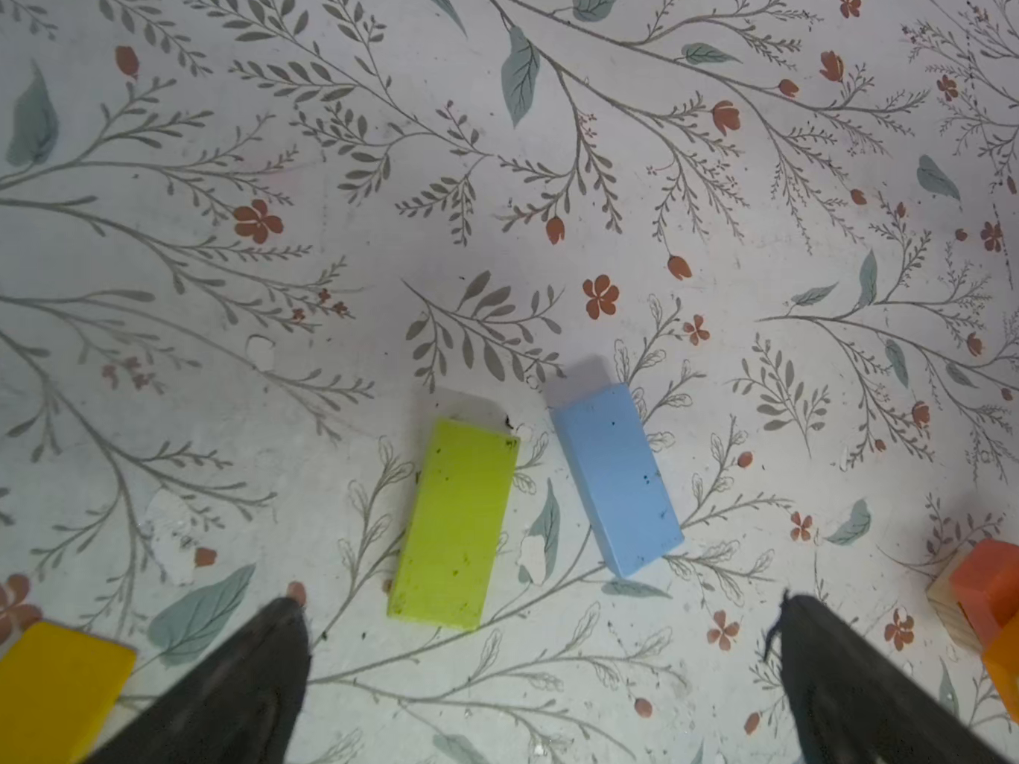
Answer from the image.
The side of the image the green block located at (452, 524) must move toward to reach the yellow block located at (24, 703) is the left.
Moving the light blue block located at (616, 477) over to the yellow block located at (24, 703) requires a horizontal shift in the frame to the left.
Sliding the green block located at (452, 524) over to the yellow block located at (24, 703) would move it in the image in this vertical direction: down.
The light blue block located at (616, 477) is the target; the vertical direction the yellow block located at (24, 703) needs to travel in the image is up.
